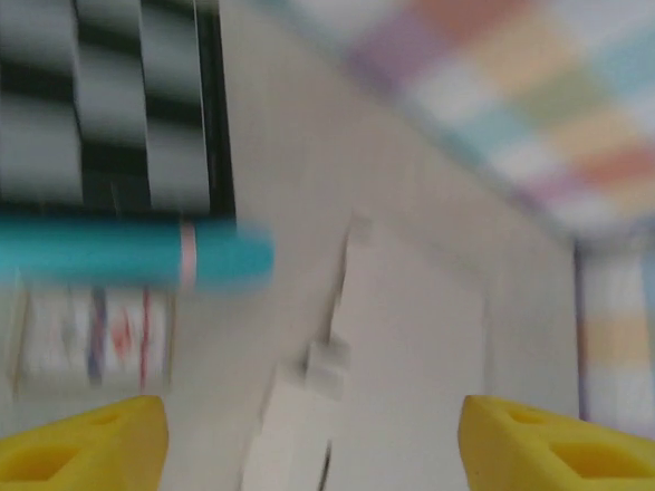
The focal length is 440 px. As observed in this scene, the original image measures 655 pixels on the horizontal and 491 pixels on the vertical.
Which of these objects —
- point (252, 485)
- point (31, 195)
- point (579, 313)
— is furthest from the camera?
point (579, 313)

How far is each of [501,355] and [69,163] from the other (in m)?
0.53

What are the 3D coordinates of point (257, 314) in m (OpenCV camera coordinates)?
(-0.057, 0.055, 0.351)

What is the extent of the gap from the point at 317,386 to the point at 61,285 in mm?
218

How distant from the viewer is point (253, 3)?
0.42 metres

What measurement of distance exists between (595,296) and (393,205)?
533 mm

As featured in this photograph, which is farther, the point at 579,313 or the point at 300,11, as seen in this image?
the point at 579,313

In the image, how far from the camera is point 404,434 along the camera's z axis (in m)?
0.43

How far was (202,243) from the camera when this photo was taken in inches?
11.35

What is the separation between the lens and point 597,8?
0.41 metres

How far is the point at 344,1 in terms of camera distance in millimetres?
433

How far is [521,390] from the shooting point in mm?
588

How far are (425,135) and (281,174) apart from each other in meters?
0.24

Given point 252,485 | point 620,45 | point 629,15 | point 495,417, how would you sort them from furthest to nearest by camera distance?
point 620,45
point 629,15
point 252,485
point 495,417

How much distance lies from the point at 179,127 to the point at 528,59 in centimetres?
37.0

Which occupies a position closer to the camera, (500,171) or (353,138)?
(353,138)

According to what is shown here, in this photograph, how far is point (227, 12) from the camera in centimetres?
39.3

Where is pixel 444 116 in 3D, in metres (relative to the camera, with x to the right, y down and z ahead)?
(0.146, -0.161, 0.556)

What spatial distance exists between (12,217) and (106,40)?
128 mm

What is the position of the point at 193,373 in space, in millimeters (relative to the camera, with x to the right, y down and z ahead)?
(-96, 91, 308)

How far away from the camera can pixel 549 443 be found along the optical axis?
0.07m

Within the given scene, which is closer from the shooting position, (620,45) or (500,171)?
(620,45)

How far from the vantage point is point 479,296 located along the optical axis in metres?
0.56
